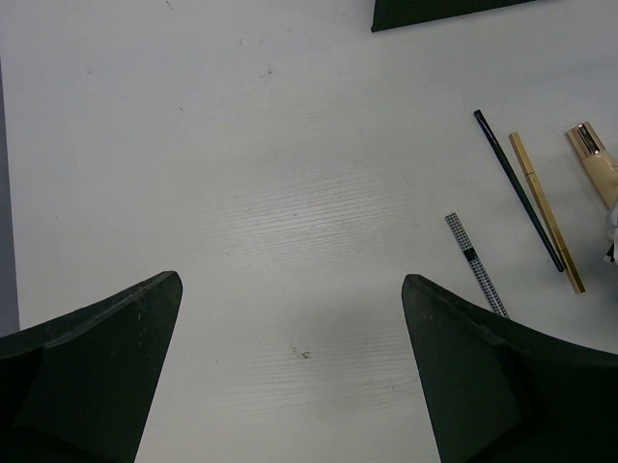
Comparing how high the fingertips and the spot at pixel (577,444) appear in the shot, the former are higher.
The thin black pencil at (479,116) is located 0.287 m from the end effector's fingertips.
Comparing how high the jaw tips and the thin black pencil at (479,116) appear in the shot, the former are lower.
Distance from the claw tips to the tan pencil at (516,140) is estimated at 0.293 m.
